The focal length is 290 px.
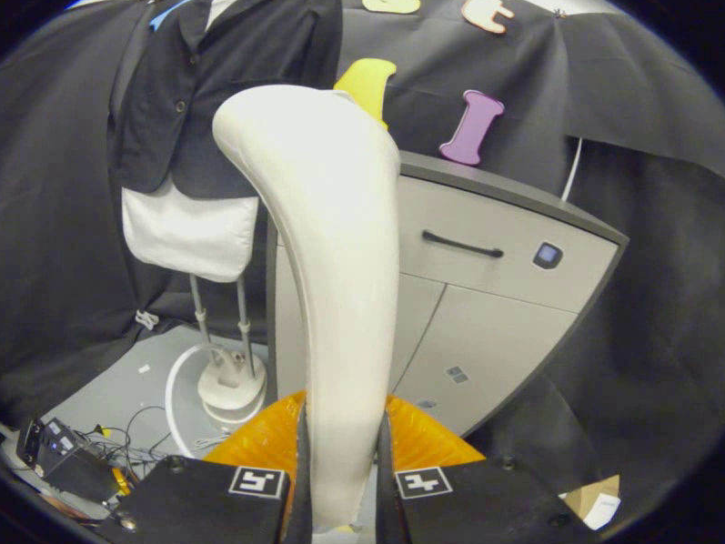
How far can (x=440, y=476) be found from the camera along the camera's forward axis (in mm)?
60

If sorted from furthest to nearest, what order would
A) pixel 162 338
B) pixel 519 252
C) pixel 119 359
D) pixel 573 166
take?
pixel 162 338 → pixel 119 359 → pixel 573 166 → pixel 519 252

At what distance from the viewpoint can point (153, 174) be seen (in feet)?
1.38

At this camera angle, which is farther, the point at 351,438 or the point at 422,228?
the point at 422,228

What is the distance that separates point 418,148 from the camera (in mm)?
850

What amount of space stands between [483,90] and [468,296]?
0.82 meters

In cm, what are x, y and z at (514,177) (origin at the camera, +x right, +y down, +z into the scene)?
(53.5, -37.8, 87.7)

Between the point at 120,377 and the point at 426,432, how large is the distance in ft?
5.16

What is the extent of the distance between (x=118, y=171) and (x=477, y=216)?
2.267ft

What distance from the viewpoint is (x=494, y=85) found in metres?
0.70

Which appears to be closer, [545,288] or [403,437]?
[403,437]

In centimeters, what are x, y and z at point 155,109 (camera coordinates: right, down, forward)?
(-39.8, -37.0, 36.9)

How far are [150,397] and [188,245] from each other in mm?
1058

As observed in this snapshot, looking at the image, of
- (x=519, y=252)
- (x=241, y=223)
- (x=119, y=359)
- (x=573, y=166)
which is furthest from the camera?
(x=119, y=359)

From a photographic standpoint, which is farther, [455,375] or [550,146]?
[550,146]

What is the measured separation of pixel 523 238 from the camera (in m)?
0.38

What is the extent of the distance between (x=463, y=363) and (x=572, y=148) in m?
0.93

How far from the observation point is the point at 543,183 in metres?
0.85

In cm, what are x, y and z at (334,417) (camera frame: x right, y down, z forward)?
(-1.0, 6.5, 10.1)

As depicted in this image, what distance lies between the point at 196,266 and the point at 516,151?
103.0 cm

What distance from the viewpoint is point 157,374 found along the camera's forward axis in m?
1.10

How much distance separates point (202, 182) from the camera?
1.463ft

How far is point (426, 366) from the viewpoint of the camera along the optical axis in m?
0.55
